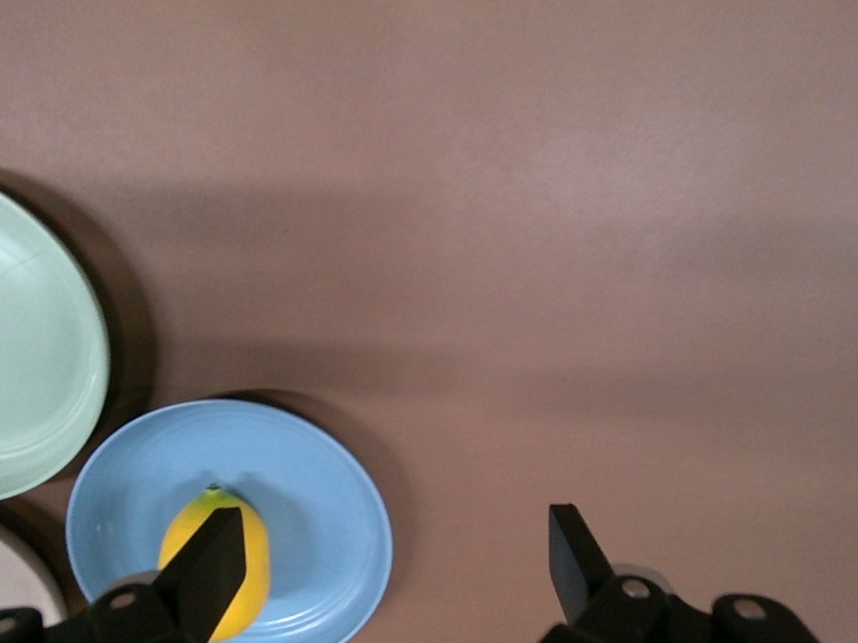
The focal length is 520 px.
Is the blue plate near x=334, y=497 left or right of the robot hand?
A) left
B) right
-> A
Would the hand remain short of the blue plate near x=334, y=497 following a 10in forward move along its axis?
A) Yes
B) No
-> B
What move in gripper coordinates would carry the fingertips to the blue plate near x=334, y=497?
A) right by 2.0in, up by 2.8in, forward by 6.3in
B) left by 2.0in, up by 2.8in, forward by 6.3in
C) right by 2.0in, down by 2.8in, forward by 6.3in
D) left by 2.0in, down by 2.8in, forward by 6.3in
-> D
